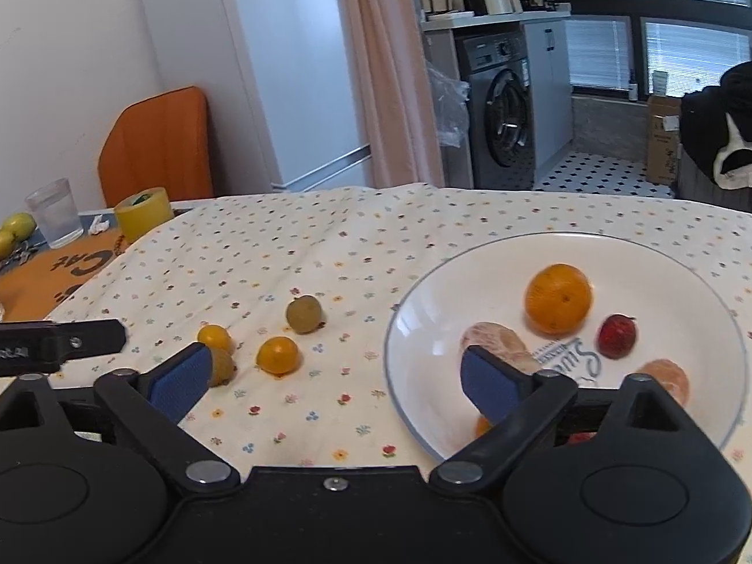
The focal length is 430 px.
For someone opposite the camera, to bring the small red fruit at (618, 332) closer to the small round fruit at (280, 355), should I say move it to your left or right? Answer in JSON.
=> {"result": "right"}
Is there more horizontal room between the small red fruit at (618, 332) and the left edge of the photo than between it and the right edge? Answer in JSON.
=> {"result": "yes"}
